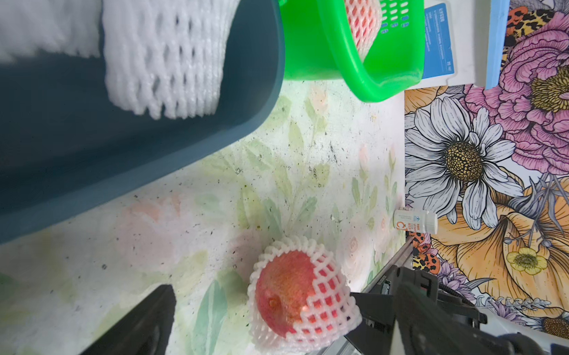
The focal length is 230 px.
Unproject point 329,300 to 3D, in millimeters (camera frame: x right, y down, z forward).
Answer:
(31, 78, 159)

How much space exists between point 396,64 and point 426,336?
29.0 cm

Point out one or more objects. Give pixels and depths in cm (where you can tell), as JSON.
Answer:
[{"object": "foam net", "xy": [325, 311]}, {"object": "apple", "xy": [280, 298], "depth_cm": 16.3}]

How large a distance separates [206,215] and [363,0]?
8.87 inches

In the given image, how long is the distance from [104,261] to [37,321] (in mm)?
29

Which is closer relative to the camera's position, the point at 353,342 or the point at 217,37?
the point at 217,37

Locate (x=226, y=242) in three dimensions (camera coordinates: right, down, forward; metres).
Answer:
(-0.044, 0.046, 0.176)

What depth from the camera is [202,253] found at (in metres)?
0.16

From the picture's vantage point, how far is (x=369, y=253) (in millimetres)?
416

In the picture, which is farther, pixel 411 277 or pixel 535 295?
pixel 535 295

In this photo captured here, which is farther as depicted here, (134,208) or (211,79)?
(134,208)

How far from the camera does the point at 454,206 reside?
62.7 cm

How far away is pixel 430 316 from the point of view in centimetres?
7.6

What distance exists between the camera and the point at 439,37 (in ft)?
1.20

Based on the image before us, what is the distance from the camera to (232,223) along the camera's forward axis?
181mm

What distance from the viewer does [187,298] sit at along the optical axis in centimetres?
15.4

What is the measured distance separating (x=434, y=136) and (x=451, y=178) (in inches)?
4.67

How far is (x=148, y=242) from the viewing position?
13.5 cm
